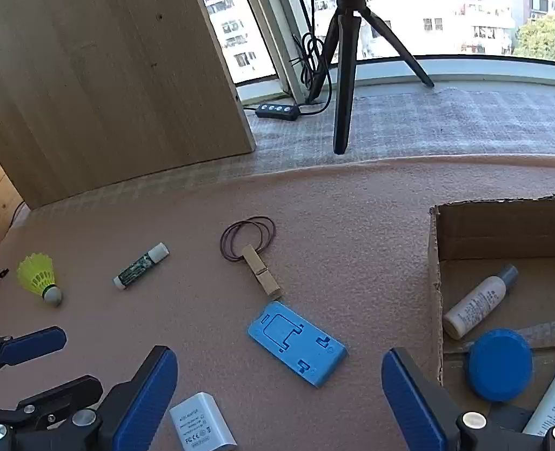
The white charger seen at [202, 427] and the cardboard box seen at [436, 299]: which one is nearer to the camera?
Between the white charger seen at [202, 427] and the cardboard box seen at [436, 299], the one more in the foreground is the cardboard box.
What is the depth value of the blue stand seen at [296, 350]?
From where the picture was taken, the blue stand seen at [296, 350] is about 9.3 inches away.
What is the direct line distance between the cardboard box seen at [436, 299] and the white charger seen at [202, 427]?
The segment joining the cardboard box seen at [436, 299] and the white charger seen at [202, 427] has a length of 7.1 inches.
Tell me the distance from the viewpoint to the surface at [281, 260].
Seen from the camera, the surface at [281, 260] lies at a depth of 11.8 inches.
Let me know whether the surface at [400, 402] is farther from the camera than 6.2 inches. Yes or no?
no
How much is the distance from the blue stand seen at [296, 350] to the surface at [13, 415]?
From the blue stand seen at [296, 350] to the surface at [13, 415] it is 7.8 inches.
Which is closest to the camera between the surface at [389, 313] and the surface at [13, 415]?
Weighing the surface at [389, 313] against the surface at [13, 415] for camera distance, the nearer is the surface at [13, 415].
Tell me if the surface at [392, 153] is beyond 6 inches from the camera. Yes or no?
yes
